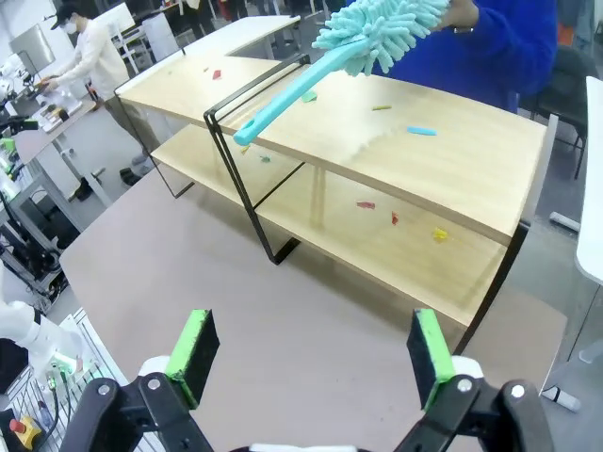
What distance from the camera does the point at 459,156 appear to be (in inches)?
12.23

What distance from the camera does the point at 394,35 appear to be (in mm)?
308

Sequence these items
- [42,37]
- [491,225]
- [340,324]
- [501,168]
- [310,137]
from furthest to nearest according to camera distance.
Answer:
[42,37], [340,324], [310,137], [501,168], [491,225]

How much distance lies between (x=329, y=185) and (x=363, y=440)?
0.426m

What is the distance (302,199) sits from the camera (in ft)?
1.891

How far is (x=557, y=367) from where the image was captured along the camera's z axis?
1011mm

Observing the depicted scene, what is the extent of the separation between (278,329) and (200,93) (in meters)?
0.445

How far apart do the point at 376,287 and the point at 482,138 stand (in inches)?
14.47

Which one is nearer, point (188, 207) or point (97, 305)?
point (97, 305)

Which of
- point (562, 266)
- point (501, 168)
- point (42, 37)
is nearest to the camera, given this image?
point (501, 168)

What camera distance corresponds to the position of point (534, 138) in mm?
307

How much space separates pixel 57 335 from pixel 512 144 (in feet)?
3.506

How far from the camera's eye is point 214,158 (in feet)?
2.353

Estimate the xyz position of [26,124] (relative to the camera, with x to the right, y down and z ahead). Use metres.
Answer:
(-0.622, -0.245, 0.566)

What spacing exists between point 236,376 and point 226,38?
1.944 metres

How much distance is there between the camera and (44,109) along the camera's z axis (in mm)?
1933

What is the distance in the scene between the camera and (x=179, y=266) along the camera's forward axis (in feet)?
2.483

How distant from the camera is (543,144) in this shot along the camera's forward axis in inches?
11.70

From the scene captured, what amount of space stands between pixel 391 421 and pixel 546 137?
454 millimetres

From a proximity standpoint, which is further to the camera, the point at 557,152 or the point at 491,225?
the point at 557,152

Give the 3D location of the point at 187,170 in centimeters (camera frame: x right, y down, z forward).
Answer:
(-25.0, -13.6, 71.5)

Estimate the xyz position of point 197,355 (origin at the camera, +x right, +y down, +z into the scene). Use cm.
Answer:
(-3.7, 4.4, 11.2)

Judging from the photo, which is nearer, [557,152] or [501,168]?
[501,168]
